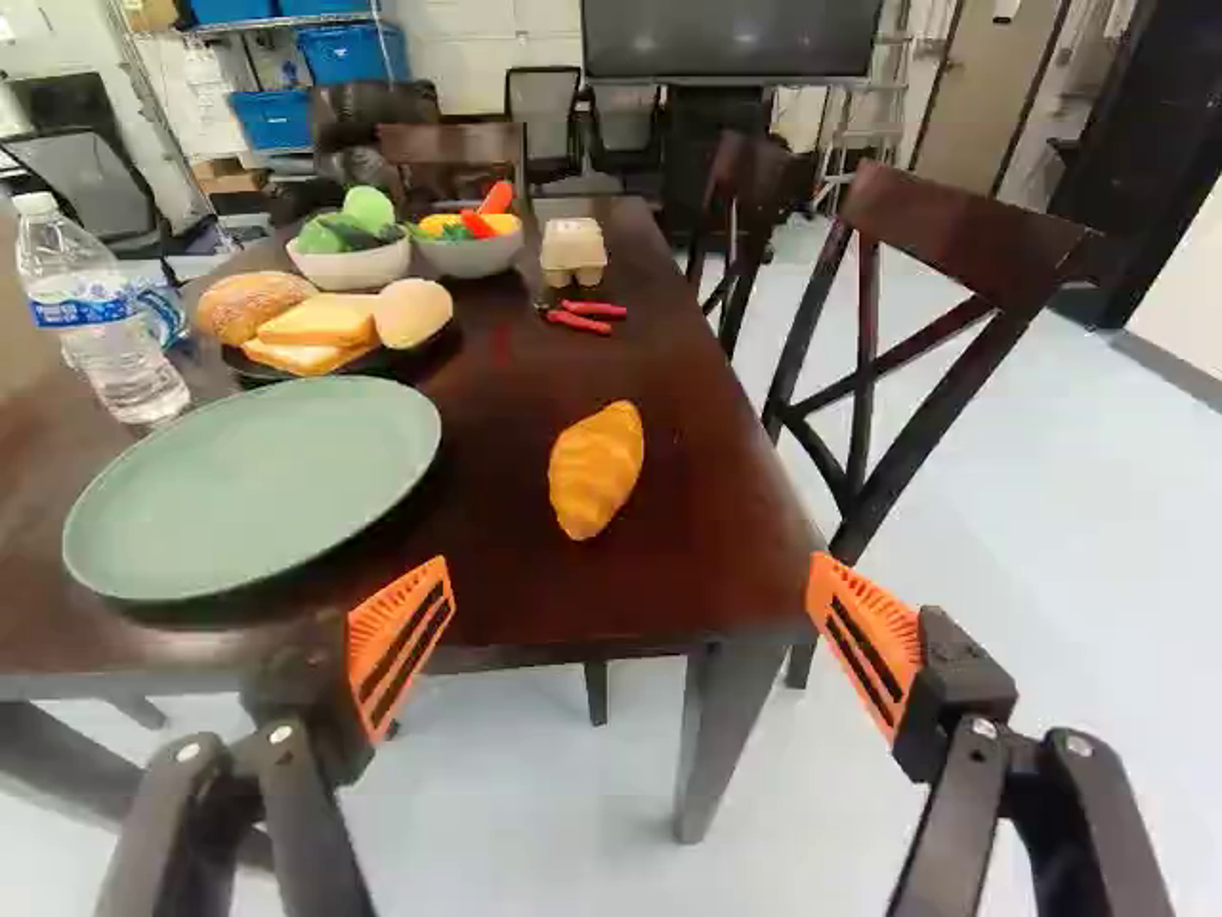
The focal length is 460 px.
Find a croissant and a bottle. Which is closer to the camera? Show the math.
Croissant: at (600, 449), depth ≈ 31.6 cm
Bottle: at (128, 390), depth ≈ 38.0 cm
Compare the depths: 31.6 < 38.0
Closer: croissant
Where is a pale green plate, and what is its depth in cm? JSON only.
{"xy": [270, 476], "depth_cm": 33.8}
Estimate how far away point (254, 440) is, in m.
0.368
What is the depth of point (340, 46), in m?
2.268
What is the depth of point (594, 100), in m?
2.770
